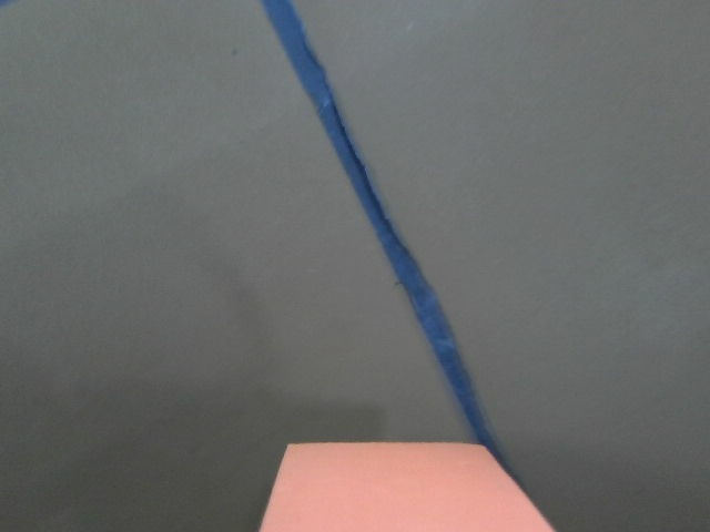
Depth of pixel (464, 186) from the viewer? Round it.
Roughly 0.19 m.
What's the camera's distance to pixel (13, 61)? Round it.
Roughly 0.18 m.
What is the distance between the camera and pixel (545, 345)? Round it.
Roughly 0.19 m.
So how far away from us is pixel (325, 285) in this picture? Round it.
Roughly 0.19 m.
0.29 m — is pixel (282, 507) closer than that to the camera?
Yes.
